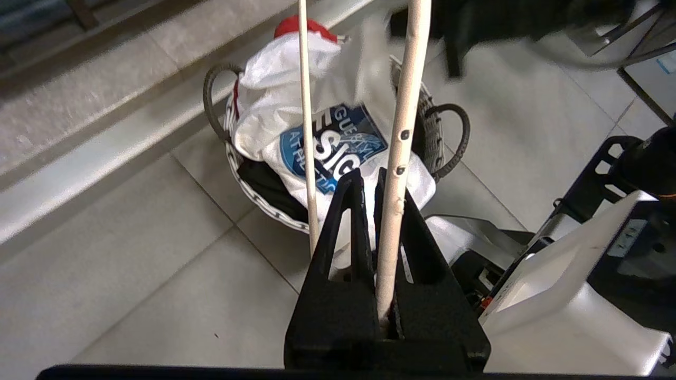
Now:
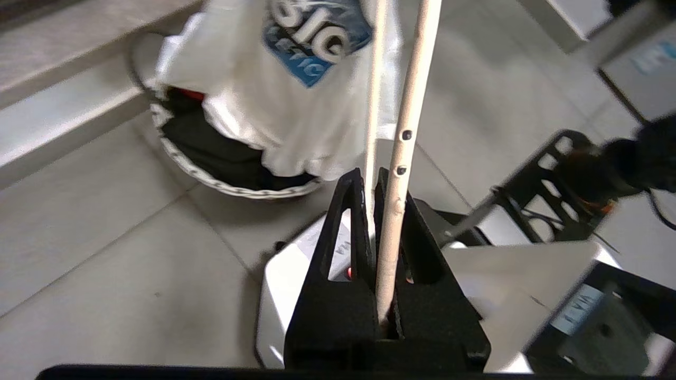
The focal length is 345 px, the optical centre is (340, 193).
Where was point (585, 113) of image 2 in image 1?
[611, 113]
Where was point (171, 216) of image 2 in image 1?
[222, 250]
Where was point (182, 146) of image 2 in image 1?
[262, 187]
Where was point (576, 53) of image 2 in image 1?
[598, 55]
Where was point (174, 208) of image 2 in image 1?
[225, 241]
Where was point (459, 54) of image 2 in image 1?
[488, 63]
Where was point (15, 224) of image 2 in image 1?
[62, 272]
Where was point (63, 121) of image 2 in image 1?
[108, 161]
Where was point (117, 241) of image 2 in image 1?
[169, 283]
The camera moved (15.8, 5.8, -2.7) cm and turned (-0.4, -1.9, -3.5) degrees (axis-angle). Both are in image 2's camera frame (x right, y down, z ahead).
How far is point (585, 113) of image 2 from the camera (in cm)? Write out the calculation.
In image 1: (611, 113)
Lens distortion: small
Corrected for the turn = (611, 113) rotated by (0.4, 1.9, 3.5) degrees = (635, 126)
Parallax in x = 635 - 585 = 50 px
Pixels from centre = 635 - 340 = 295 px
Depth = (focal length * move right - pixels from centre * move ahead) / parallax = (345 * 15.8 - 295 * (-2.7)) / 50 = (5451 - (-796.5)) / 50 = 6247.5 / 50 = 125.0 cm
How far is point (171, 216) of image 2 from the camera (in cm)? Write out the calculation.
In image 1: (222, 250)
Lens distortion: small
Corrected for the turn = (222, 250) rotated by (0.4, 1.9, 3.5) degrees = (232, 240)
Parallax in x = 232 - 171 = 61 px
Pixels from centre = 232 - 340 = -108 px
Depth = (focal length * move right - pixels from centre * move ahead) / parallax = (345 * 15.8 - (-108) * (-2.7)) / 61 = (5451 - 291.6) / 61 = 5159.4 / 61 = 84.6 cm
